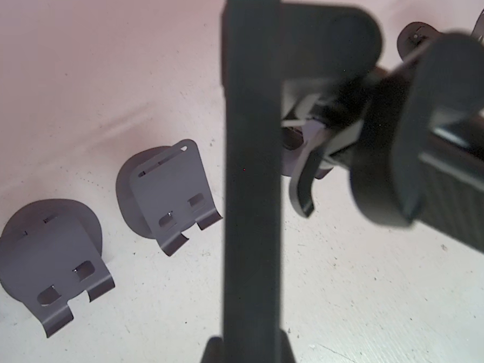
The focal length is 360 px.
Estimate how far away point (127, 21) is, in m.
0.40
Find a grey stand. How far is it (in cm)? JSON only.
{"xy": [46, 253], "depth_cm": 25.7}
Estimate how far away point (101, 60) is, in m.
0.38
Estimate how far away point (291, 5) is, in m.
0.07
